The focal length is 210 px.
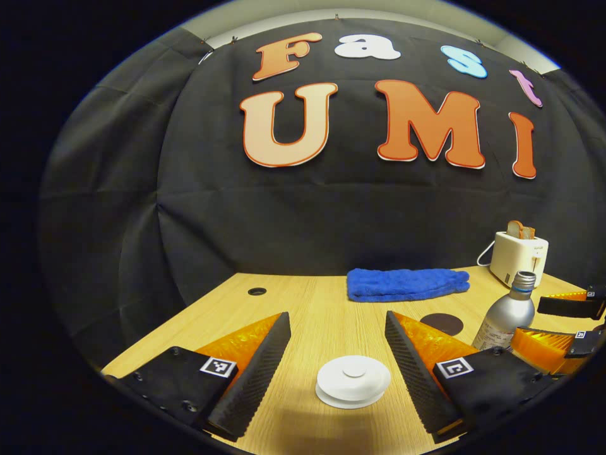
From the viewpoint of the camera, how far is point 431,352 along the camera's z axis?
71 mm

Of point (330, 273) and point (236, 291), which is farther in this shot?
point (330, 273)

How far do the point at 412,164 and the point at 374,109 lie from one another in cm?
22.8

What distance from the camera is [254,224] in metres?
0.661

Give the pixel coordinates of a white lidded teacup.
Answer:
(353, 381)

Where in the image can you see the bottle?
[511,313]

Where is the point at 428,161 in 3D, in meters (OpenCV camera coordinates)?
(0.361, -0.228, 0.484)

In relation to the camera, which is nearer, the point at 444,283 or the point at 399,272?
the point at 444,283

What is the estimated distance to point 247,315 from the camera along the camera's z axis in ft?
1.418

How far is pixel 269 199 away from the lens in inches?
24.84

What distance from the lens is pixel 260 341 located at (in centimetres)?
10.2

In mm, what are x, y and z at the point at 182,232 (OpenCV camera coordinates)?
(-448, 19, 653)

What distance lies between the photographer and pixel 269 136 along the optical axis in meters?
0.590

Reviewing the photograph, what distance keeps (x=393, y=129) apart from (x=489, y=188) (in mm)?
387

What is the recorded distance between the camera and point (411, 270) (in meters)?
0.595

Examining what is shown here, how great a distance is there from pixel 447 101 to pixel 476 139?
173mm

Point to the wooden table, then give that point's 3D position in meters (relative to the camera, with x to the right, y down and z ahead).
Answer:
(309, 303), at (0.012, 0.224, 0.493)

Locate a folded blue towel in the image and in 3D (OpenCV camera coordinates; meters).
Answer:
[407,283], at (0.288, 0.180, 0.491)

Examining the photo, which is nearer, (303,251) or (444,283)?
(444,283)

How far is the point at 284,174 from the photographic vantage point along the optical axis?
0.604m

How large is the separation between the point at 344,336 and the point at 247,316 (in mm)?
232
